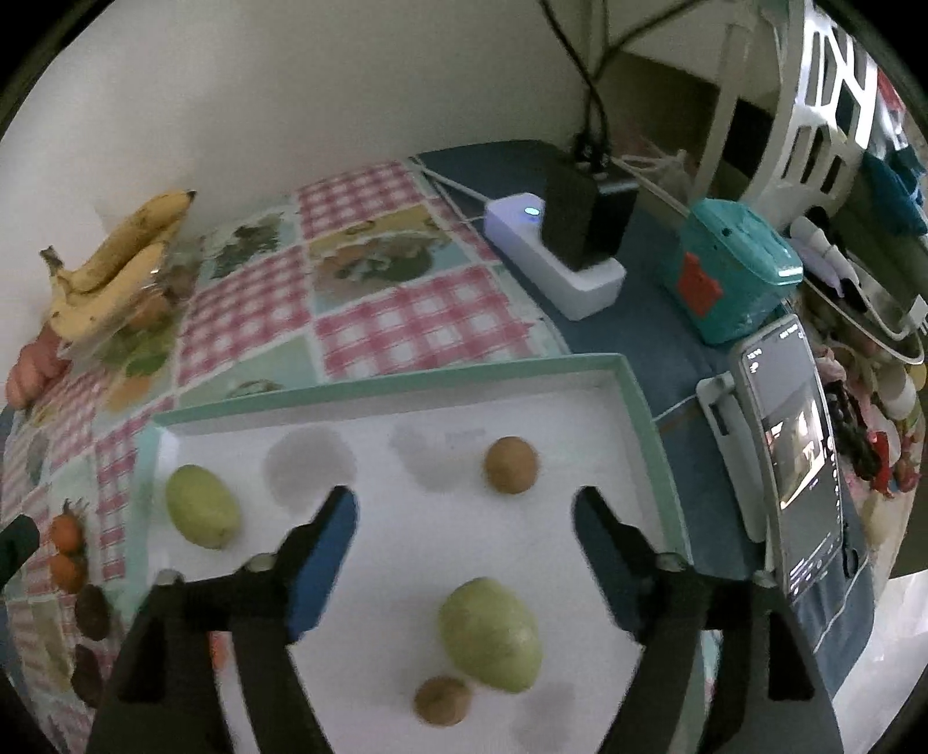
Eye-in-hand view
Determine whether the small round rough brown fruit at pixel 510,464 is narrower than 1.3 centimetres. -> no
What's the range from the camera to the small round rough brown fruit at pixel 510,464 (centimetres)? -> 16 centimetres
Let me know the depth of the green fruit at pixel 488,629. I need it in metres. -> 0.11 metres
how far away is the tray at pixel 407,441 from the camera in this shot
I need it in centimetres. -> 18 centimetres
